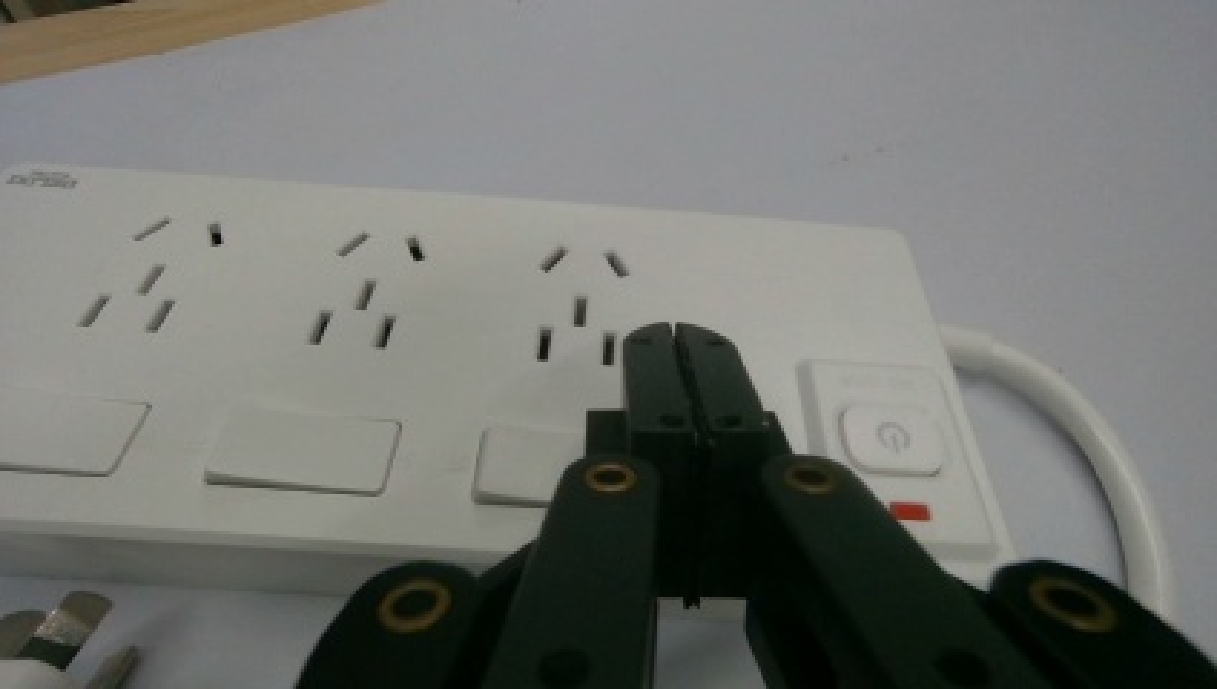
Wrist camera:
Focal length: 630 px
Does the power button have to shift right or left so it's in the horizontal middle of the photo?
left
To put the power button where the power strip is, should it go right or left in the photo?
left
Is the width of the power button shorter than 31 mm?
Yes
